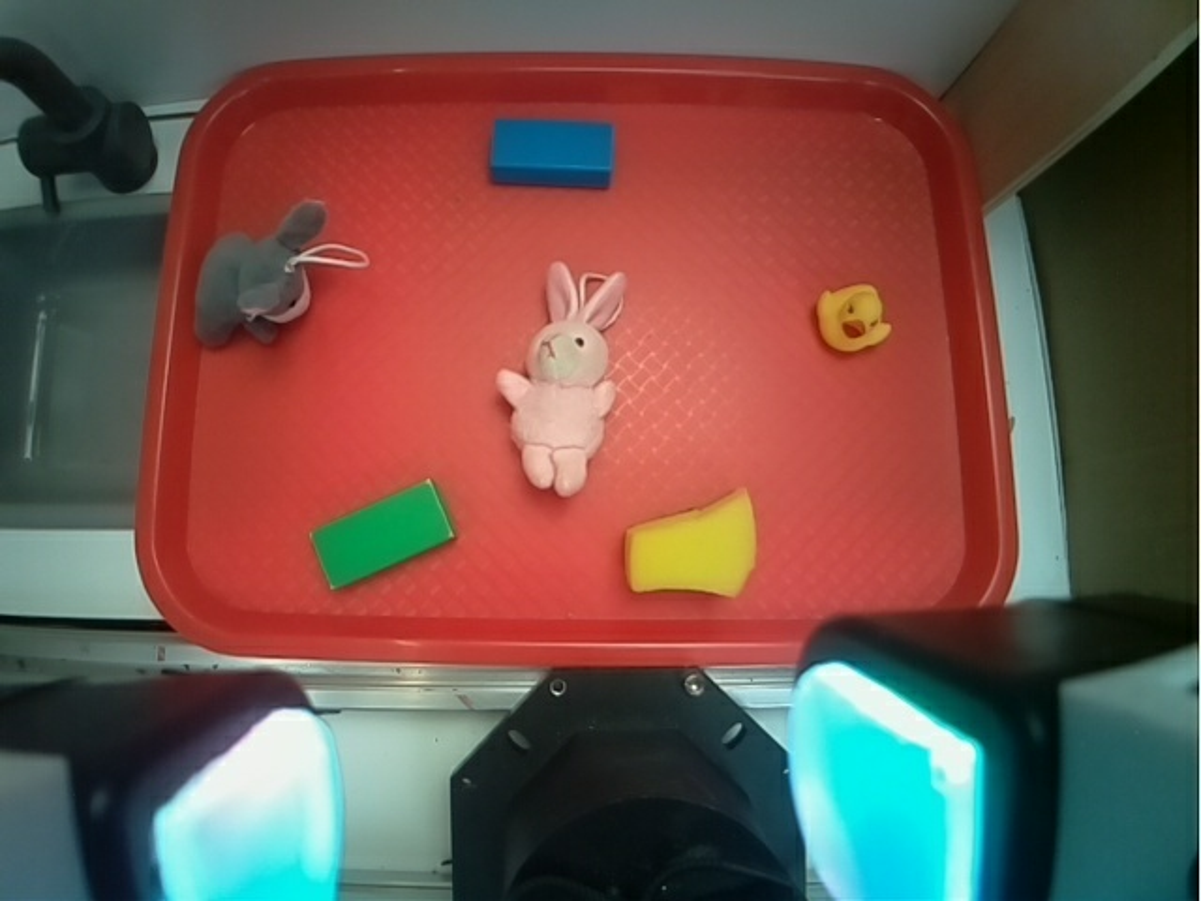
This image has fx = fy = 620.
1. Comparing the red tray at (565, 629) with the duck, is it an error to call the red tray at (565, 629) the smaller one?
Yes
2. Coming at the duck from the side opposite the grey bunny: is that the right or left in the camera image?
Right
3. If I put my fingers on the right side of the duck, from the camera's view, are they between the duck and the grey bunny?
No
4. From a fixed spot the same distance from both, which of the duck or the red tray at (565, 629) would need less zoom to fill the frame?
The red tray
